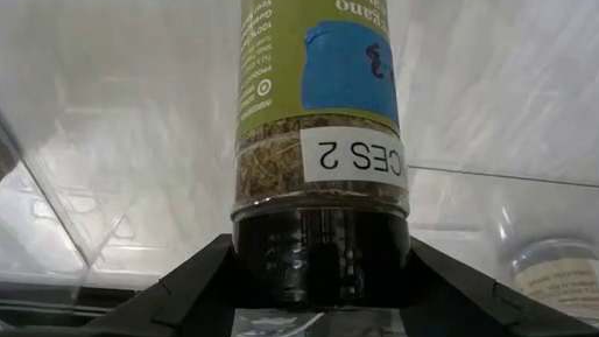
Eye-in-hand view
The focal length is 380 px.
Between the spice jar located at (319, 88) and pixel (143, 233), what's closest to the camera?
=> the spice jar located at (319, 88)
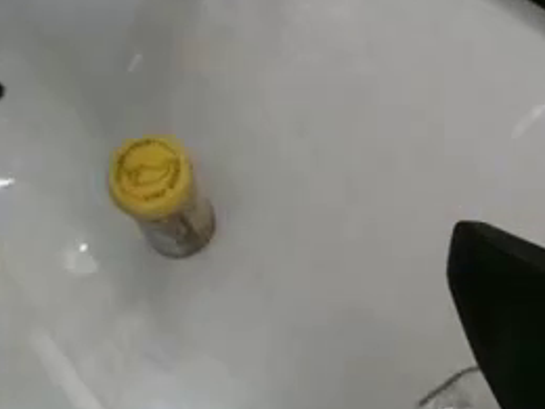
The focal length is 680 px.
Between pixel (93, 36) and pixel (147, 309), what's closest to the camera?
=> pixel (147, 309)
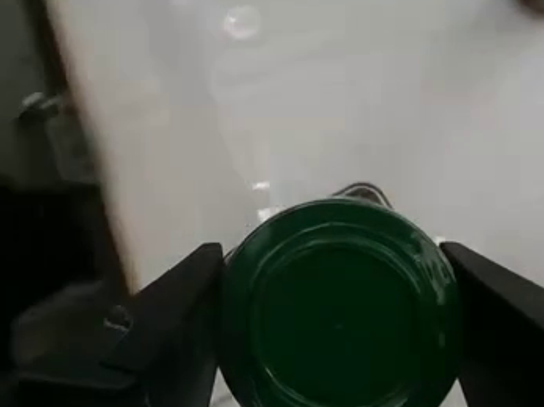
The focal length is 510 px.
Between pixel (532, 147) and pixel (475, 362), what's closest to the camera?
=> pixel (475, 362)
